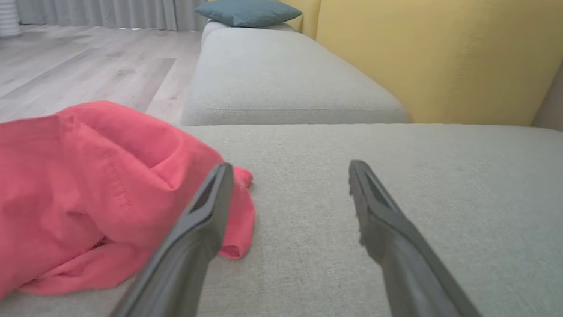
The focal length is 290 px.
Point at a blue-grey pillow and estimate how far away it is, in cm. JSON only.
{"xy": [246, 12], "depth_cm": 161.6}
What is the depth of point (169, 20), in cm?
338.7
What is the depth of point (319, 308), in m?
0.215
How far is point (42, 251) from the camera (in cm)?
20.3
